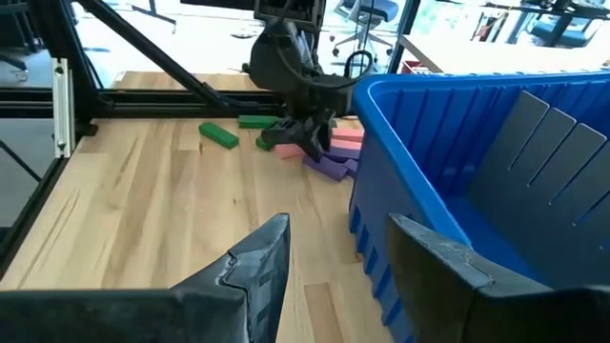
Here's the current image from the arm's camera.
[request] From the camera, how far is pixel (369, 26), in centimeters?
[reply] 273.3 centimetres.
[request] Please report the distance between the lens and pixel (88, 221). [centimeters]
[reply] 38.8 centimetres.
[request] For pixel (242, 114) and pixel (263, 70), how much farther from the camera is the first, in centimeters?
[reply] 23.6 centimetres.
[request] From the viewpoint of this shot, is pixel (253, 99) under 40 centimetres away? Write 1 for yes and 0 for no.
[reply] 0
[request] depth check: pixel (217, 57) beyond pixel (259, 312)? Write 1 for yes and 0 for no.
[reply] 1
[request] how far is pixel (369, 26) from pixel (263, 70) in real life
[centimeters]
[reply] 271.7 centimetres.
